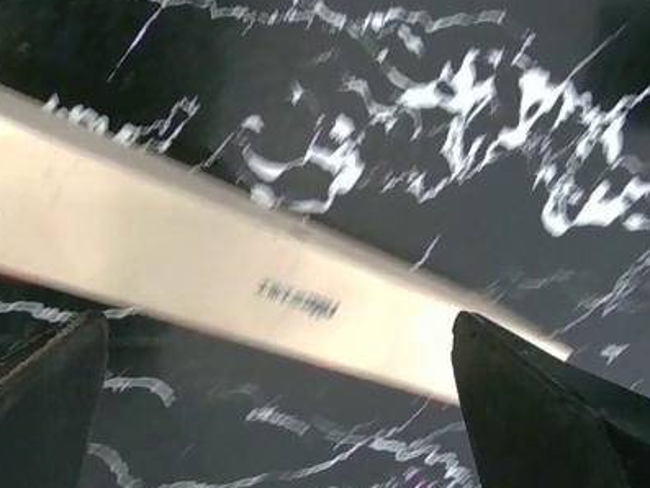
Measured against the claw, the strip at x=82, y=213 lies left.
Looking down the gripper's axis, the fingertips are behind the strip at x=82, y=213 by 0.6 centimeters.
